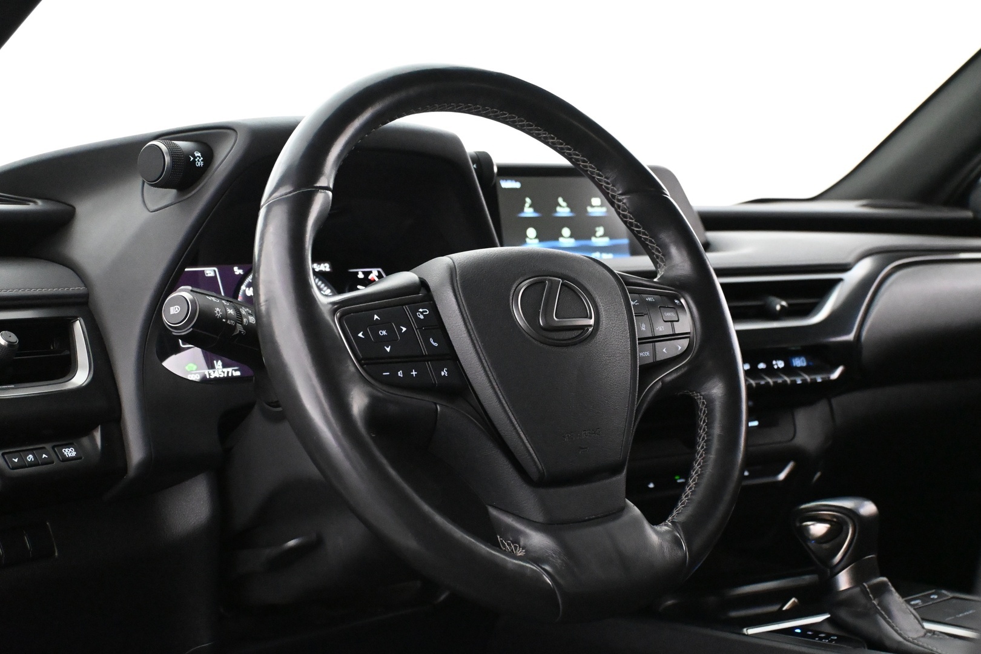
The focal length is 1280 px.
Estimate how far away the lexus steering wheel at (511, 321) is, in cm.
80.5
